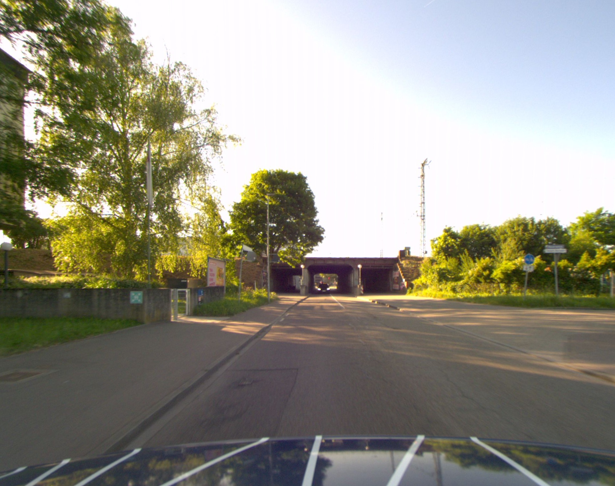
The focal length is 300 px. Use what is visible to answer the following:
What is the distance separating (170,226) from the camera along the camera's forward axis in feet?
66.4

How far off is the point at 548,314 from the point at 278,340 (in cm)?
1303

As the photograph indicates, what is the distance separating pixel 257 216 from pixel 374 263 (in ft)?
85.0

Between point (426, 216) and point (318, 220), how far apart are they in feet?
89.7

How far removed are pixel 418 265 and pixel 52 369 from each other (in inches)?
1718

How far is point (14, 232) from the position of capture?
976cm

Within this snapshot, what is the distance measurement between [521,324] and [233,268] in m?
30.8

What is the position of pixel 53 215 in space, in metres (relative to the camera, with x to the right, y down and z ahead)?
(-15.09, -1.54, 19.04)

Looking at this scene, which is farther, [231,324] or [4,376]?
[231,324]

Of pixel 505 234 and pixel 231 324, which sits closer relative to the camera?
pixel 231 324

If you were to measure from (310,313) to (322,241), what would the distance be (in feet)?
48.5

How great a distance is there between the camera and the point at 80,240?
20.6m

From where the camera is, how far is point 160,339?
27.7 ft

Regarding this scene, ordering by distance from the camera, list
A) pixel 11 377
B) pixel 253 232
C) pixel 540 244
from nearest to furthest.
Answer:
pixel 11 377
pixel 253 232
pixel 540 244

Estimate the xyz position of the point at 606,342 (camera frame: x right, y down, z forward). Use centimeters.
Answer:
(807, 267, 755)

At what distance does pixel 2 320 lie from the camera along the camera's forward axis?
1029 cm

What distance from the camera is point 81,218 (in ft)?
63.4

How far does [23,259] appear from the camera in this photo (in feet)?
112

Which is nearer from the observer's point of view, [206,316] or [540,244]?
[206,316]

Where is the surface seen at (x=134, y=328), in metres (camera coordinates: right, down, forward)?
(-5.66, 2.83, 9.85)

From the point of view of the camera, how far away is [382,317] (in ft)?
48.4

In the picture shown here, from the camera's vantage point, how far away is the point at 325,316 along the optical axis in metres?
14.6

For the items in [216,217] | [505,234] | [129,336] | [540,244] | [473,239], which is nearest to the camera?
[129,336]
